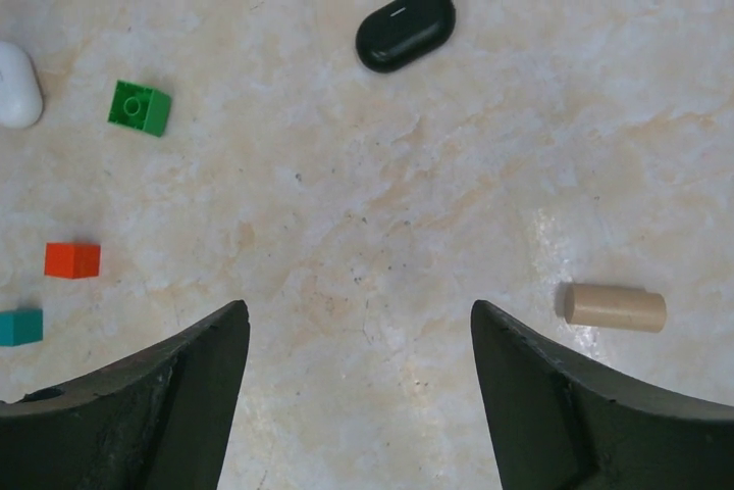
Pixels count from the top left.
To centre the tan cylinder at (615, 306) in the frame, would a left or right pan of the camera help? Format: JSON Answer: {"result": "right"}
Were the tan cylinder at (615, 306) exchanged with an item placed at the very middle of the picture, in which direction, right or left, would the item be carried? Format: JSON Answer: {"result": "right"}
